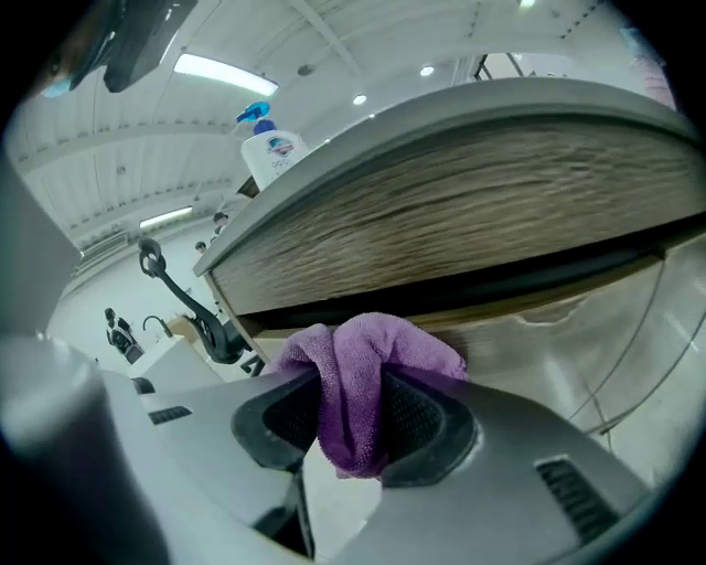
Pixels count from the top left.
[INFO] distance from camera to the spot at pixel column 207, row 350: 744 mm
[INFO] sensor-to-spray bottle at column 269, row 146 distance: 152 mm
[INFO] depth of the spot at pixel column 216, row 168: 2334 mm
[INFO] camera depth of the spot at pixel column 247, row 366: 1126 mm
